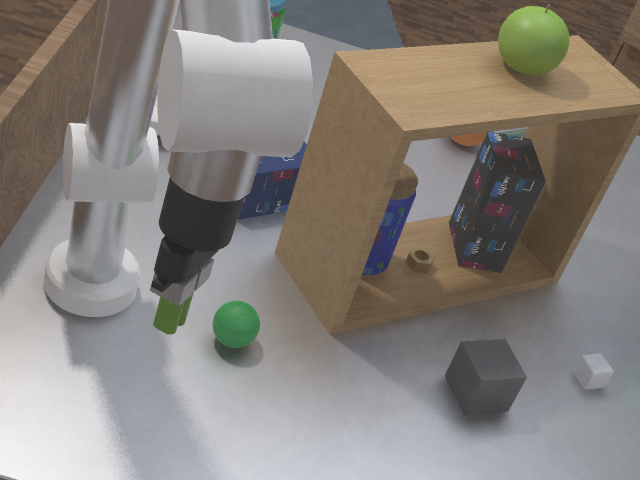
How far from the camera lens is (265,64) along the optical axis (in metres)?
0.728

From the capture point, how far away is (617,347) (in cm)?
144.5

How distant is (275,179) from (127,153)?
0.343 m

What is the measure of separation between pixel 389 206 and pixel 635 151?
0.714 m

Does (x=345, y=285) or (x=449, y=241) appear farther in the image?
(x=449, y=241)

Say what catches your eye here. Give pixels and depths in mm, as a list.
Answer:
- block (485, 376): 1247 mm
- cube (593, 371): 1347 mm

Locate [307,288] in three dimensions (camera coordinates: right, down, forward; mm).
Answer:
(-16, 61, 1355)

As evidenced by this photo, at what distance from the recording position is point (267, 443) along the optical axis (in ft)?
3.846

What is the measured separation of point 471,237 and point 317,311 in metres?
0.242

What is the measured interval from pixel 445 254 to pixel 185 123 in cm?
81.5

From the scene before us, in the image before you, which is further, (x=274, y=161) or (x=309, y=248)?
(x=274, y=161)

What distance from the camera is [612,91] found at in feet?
4.333

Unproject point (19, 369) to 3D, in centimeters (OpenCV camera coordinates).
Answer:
(-32.4, 14.0, 116.4)

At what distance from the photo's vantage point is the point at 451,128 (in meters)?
1.168

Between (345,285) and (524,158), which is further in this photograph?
(524,158)

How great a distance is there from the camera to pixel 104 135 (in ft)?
3.598

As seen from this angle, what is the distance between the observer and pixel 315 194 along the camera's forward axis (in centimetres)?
130.4

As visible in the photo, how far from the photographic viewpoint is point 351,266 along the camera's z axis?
1259mm
